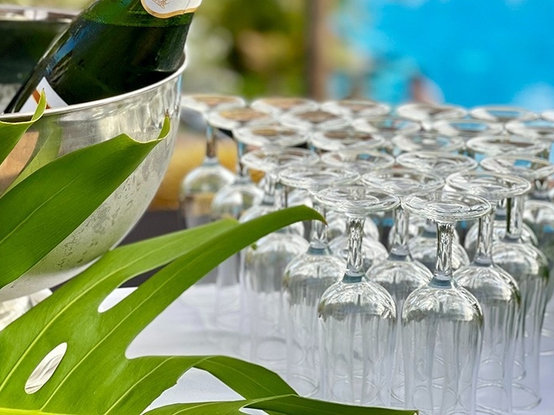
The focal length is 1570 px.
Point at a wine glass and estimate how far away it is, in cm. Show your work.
Location: (531, 301)
Edge pixels: (519, 177), (531, 406)
Size in the image = √((531 - 519)² + (406 - 177)²) = 229 px
Actual size ≈ 16.5 cm
Distance = focal length · actual size / size in the image = 1570 · 16.5 / 229 = 113.1 cm
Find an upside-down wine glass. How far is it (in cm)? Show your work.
Location: (399, 252)
Edge pixels: (396, 403), (403, 166)
Size in the image = √((403 - 396)² + (403 - 166)²) = 237 px
Actual size ≈ 16.3 cm
Distance = focal length · actual size / size in the image = 1570 · 16.3 / 237 = 108.0 cm
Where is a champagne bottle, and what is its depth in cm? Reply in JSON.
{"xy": [144, 7], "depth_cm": 119.1}
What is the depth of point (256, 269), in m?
1.17
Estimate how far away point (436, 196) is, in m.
1.04
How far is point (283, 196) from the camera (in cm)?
116.4
